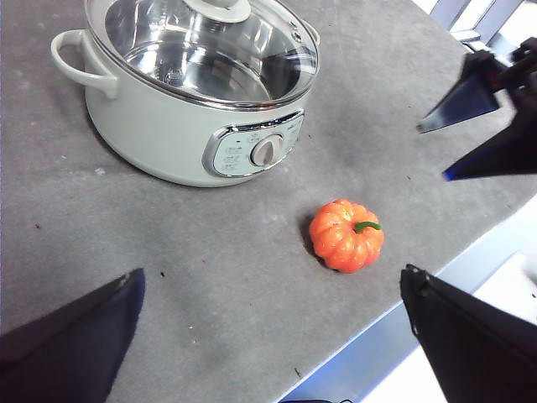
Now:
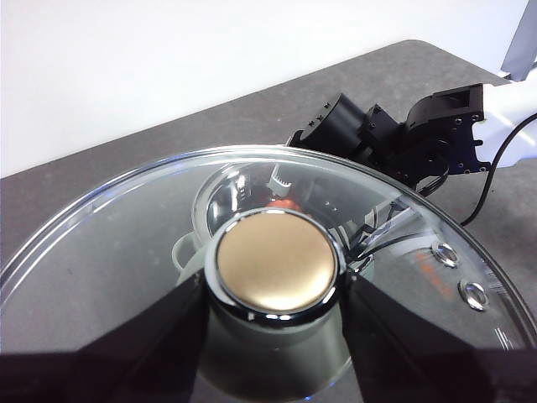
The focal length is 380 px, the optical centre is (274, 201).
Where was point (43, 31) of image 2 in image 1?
out of view
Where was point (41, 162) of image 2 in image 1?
out of view
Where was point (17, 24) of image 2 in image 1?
out of view
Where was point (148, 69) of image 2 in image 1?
out of view
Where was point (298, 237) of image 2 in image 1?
out of view
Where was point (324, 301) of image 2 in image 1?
moved
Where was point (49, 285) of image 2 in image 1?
out of view
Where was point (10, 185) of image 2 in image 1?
out of view
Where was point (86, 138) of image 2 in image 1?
out of view
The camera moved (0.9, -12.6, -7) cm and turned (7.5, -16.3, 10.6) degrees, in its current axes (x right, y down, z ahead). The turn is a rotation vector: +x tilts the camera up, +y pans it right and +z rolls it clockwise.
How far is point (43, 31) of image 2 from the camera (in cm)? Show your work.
Match in image 1: out of view, so can't triangulate
Depth by eye ≈ 62.0 cm
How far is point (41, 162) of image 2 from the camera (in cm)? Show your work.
Match in image 1: out of view, so can't triangulate
Depth by eye ≈ 75.5 cm
